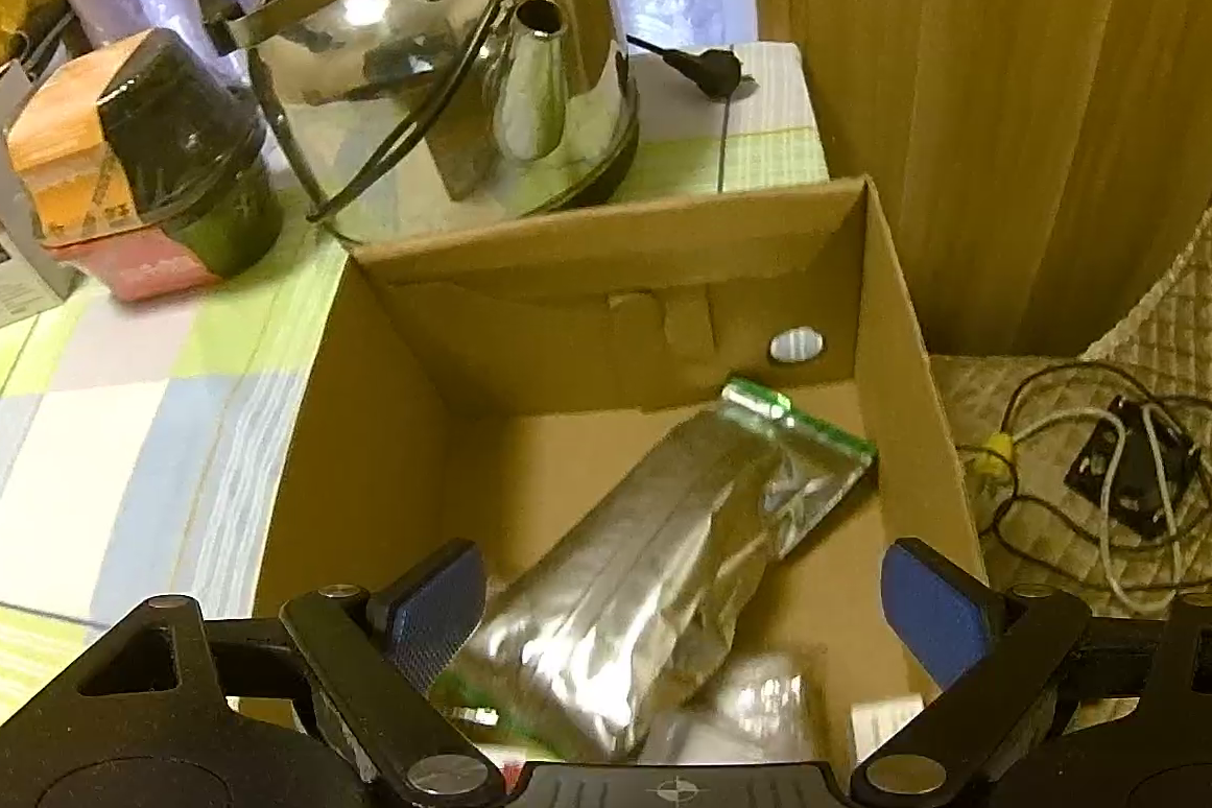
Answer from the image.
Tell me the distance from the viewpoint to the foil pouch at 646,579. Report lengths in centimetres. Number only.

26.2

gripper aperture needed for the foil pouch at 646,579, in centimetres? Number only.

7.2

